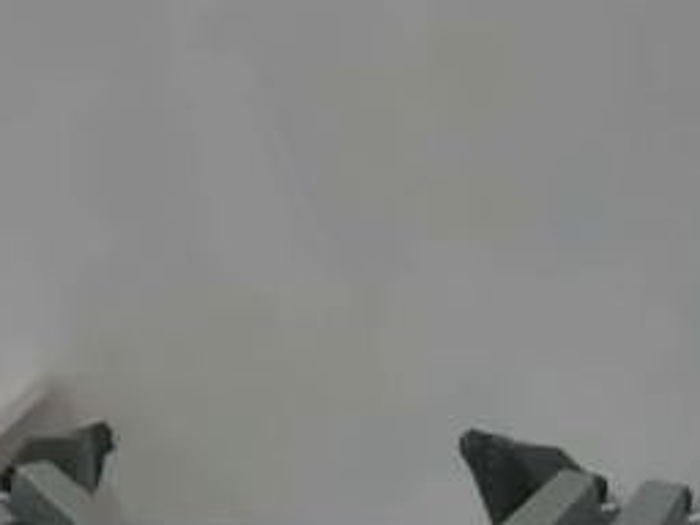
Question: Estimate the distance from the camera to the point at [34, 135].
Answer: approx. 727 mm

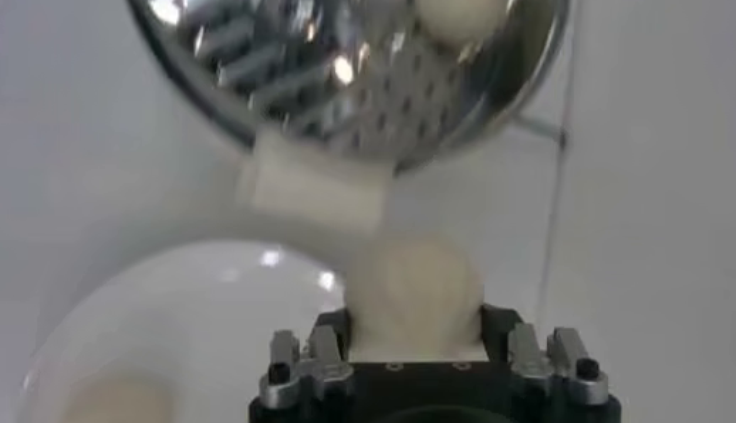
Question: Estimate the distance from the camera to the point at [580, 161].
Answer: approx. 571 mm

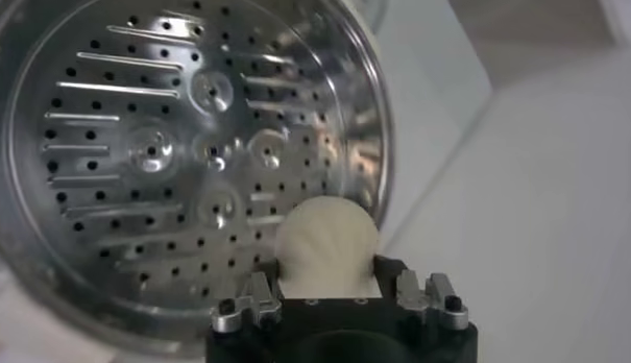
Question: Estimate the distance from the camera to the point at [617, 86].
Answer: approx. 562 mm

